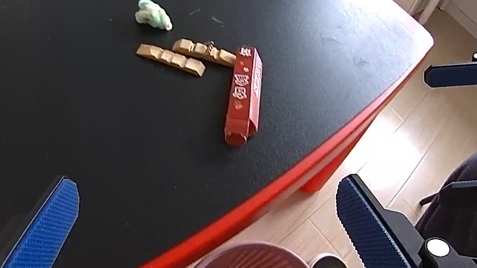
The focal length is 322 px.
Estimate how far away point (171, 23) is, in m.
0.295
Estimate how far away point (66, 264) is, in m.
0.155
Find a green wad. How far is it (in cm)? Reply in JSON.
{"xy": [152, 14], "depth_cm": 28.2}
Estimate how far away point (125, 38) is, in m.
0.281
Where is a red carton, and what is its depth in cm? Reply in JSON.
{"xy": [244, 95], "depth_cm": 23.9}
